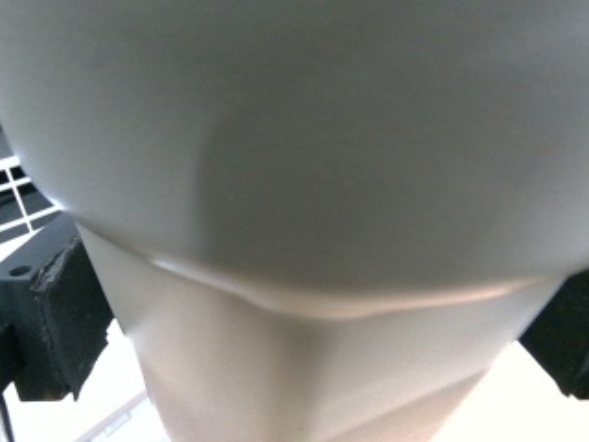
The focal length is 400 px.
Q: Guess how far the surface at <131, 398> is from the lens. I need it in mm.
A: 364mm
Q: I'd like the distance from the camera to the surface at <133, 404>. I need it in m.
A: 0.359m
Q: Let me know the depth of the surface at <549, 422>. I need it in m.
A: 0.380m
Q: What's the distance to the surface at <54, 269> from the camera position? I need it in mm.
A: 68mm
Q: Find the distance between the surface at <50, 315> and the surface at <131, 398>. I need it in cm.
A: 35.1cm
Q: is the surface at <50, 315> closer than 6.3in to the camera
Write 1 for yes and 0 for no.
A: 1
